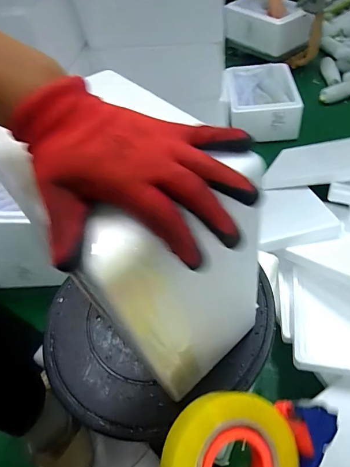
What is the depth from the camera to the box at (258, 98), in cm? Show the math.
Edge pixels: (228, 104), (303, 104)
Physical size across the view ~ 30.0 cm
Size in the image = 303 - 228 = 75 px
Focal length ~ 340 px
Distance from the camera = focal length * physical size / size in the image = 340 * 30.0 / 75 = 136.0 cm
